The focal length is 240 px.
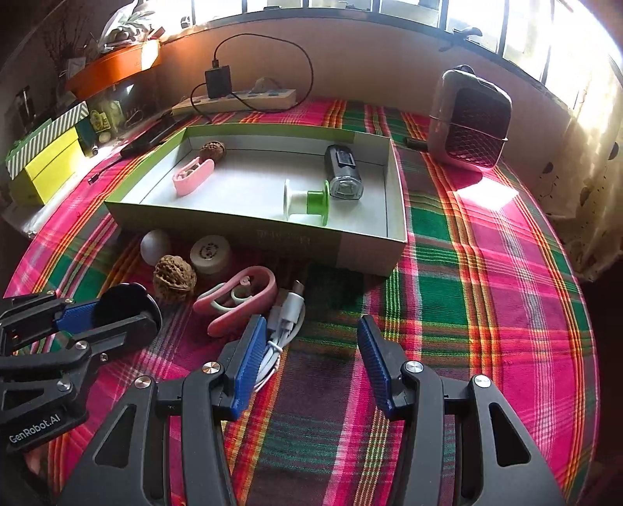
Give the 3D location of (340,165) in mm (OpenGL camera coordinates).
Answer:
(26, 82, -191)

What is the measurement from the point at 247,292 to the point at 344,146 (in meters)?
0.18

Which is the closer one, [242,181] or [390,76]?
[242,181]

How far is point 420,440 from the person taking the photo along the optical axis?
0.04 metres

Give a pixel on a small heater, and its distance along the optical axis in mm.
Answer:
(471, 121), 199 mm

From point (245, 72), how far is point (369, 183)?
0.45 meters

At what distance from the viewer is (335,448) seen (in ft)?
0.30

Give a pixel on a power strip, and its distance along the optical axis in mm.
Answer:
(234, 101), 352 mm

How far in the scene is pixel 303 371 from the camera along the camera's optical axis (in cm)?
11.6

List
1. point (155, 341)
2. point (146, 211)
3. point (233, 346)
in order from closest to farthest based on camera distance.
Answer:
point (233, 346) → point (155, 341) → point (146, 211)

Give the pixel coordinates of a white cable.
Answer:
[284, 323]

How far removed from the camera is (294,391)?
0.11m

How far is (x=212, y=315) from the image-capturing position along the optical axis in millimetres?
122

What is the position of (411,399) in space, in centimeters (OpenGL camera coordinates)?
(3.4, -4.6, -6.4)

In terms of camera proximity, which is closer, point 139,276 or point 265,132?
point 139,276

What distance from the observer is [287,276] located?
0.15m

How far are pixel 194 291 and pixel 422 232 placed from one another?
176 millimetres

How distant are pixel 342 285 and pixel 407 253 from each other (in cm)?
5.8

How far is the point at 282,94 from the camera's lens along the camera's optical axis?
0.35 meters

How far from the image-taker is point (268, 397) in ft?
0.35
